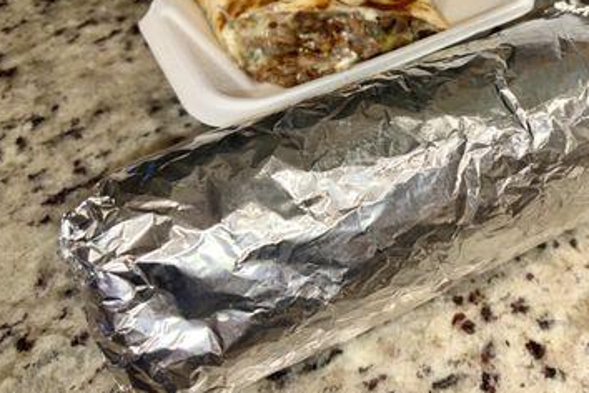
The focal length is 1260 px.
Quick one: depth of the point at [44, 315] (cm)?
It's about 47.7 centimeters away.
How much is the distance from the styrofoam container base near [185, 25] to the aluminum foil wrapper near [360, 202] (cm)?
My estimate is 13.7 centimeters.
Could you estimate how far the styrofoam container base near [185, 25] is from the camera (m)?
It's roughly 0.534 meters from the lens.
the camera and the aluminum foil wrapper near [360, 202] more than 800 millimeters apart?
nope
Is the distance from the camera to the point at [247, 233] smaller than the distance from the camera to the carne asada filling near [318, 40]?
yep
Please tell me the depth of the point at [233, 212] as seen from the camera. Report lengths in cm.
About 43.5 centimeters from the camera.
